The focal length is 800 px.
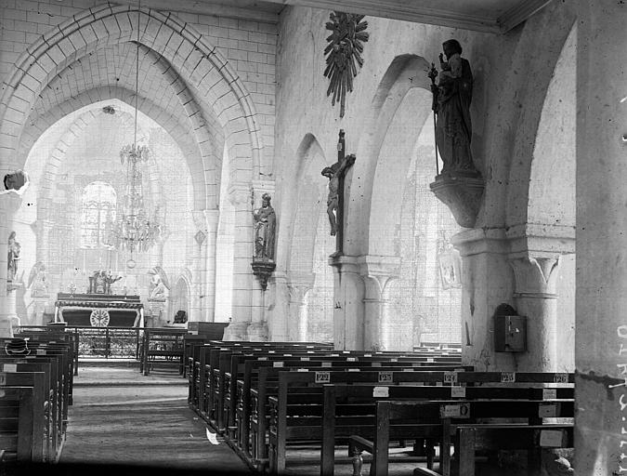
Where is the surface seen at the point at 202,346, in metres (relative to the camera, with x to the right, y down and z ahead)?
(-1.30, 1.26, 9.37)

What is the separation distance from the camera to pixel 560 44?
655 centimetres

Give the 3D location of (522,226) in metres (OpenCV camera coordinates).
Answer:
(1.79, -0.10, 6.88)

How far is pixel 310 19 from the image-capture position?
46.6 ft

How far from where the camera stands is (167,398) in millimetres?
10852

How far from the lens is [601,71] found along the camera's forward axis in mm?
3873

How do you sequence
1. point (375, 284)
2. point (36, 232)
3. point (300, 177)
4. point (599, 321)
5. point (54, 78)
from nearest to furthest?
point (599, 321), point (375, 284), point (300, 177), point (54, 78), point (36, 232)

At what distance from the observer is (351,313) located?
11.1 meters

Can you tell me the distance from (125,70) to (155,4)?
175 inches

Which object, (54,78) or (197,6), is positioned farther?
(54,78)

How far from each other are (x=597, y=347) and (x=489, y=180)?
3709 mm

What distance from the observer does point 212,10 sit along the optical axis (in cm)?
1627

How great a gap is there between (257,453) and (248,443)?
571 mm

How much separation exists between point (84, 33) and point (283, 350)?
9210 mm

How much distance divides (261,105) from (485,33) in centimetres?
941

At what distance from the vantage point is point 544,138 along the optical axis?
22.4 feet

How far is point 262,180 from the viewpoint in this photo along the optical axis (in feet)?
53.2

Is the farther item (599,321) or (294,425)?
(294,425)

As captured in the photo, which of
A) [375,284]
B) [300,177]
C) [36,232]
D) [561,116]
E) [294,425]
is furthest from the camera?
[36,232]

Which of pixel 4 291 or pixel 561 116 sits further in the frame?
pixel 4 291

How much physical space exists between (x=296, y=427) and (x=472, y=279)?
9.29 feet

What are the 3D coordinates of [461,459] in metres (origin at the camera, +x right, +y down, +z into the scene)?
(0.54, 0.81, 2.92)

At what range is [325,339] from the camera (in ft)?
53.3
